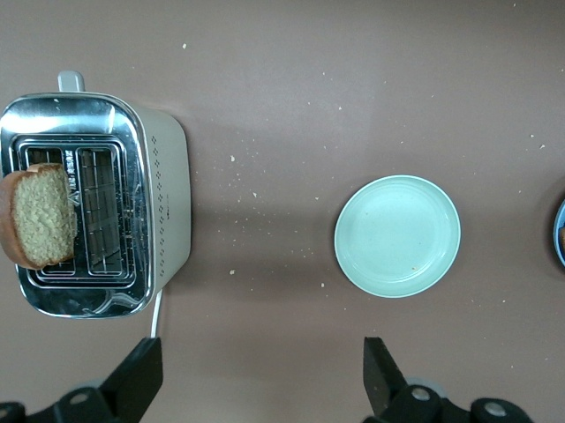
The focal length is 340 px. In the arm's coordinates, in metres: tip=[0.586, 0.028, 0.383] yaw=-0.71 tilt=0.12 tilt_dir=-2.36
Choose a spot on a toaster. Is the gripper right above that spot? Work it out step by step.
Toaster: pixel (122, 153)
Where the gripper would land: (281, 203)
Error right in the picture ≈ -0.159 m
Error up in the picture ≈ 0.086 m
Picture right, in the arm's axes = (cos(yaw), sin(yaw)) = (cos(-0.71), sin(-0.71)) = (0.758, -0.652)
Picture up, in the arm's axes = (-sin(yaw), cos(yaw)) = (0.652, 0.758)
Move = error right · picture right + error up · picture up = -0.159 · (0.758, -0.652) + 0.086 · (0.652, 0.758) = (-0.064, 0.169) m
Target = tip + move = (0.586, 0.028) + (-0.064, 0.169) = (0.522, 0.197) m
Length of the move = √((-0.064)² + 0.169²) = 0.181 m
Lined up (within 0.02 m)? 0.181 ≥ 0.02, so no
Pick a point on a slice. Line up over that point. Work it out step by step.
Slice: pixel (38, 219)
Where the gripper would land: (281, 203)
Error right in the picture ≈ -0.241 m
Error up in the picture ≈ 0.023 m, ignoring height (the point only appears below the landing spot because of the viewpoint)
Picture right, in the arm's axes = (cos(yaw), sin(yaw)) = (cos(-0.71), sin(-0.71)) = (0.758, -0.652)
Picture up, in the arm's axes = (-sin(yaw), cos(yaw)) = (0.652, 0.758)
Move = error right · picture right + error up · picture up = -0.241 · (0.758, -0.652) + 0.023 · (0.652, 0.758) = (-0.168, 0.175) m
Target = tip + move = (0.586, 0.028) + (-0.168, 0.175) = (0.418, 0.203) m
Length of the move = √((-0.168)² + 0.175²) = 0.243 m
Already lined up (within 0.02 m)? 0.243 ≥ 0.02, so no
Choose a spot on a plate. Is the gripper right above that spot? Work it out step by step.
Plate: pixel (397, 240)
Where the gripper would land: (281, 203)
Error right in the picture ≈ 0.187 m
Error up in the picture ≈ -0.062 m
Picture right, in the arm's axes = (cos(yaw), sin(yaw)) = (cos(-0.71), sin(-0.71)) = (0.758, -0.652)
Picture up, in the arm's axes = (-sin(yaw), cos(yaw)) = (0.652, 0.758)
Move = error right · picture right + error up · picture up = 0.187 · (0.758, -0.652) + (-0.062) · (0.652, 0.758) = (0.101, -0.169) m
Target = tip + move = (0.586, 0.028) + (0.101, -0.169) = (0.687, -0.141) m
Length of the move = √(0.101² + (-0.169)²) = 0.197 m
Lined up (within 0.02 m)? 0.197 ≥ 0.02, so no
